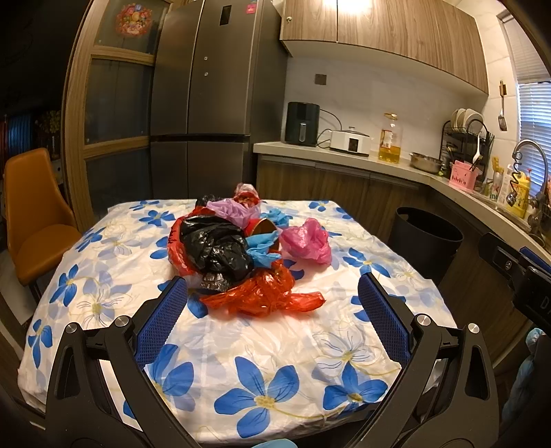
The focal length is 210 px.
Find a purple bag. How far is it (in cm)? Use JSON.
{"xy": [230, 208], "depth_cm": 35.5}
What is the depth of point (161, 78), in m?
0.951
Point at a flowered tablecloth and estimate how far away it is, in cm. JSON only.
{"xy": [103, 248], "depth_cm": 32.0}
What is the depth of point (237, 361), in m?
0.196
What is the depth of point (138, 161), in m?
1.169
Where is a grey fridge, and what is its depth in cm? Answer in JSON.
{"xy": [203, 96], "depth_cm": 93.3}
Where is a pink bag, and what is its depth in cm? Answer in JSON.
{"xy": [306, 239], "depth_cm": 32.3}
